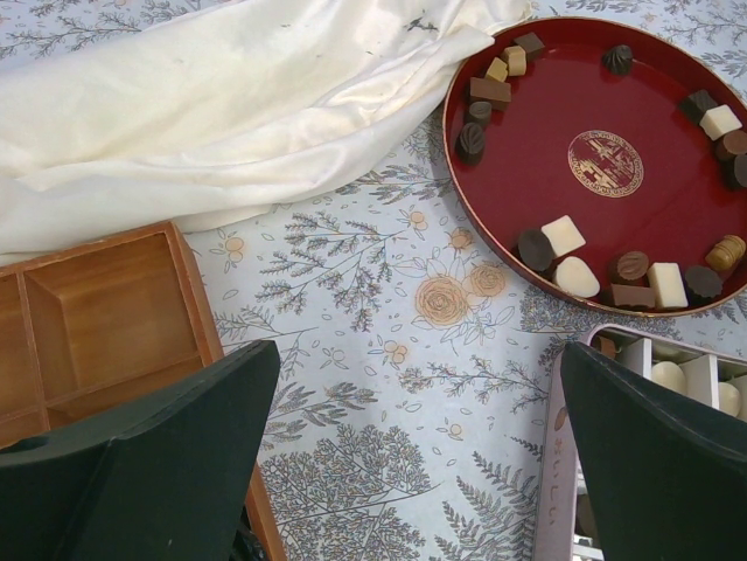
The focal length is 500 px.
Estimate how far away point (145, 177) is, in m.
0.315
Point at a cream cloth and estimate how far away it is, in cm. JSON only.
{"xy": [220, 116], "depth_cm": 36.9}
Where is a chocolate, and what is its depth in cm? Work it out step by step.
Position in the image: (470, 140)
Edges: (465, 162), (477, 124)
Size in the image = sqrt((477 - 465)^2 + (162 - 124)^2) = 40 px
Real size: about 3.4 cm
Distance from the camera = focal length * real size / size in the image = 500 * 3.4 / 40 = 42.5 cm
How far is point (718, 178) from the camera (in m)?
0.451
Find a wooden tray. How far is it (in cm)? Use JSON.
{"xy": [72, 330], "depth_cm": 32.2}
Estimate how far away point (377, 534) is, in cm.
30.6
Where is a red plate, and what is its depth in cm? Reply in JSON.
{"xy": [587, 119], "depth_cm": 45.5}
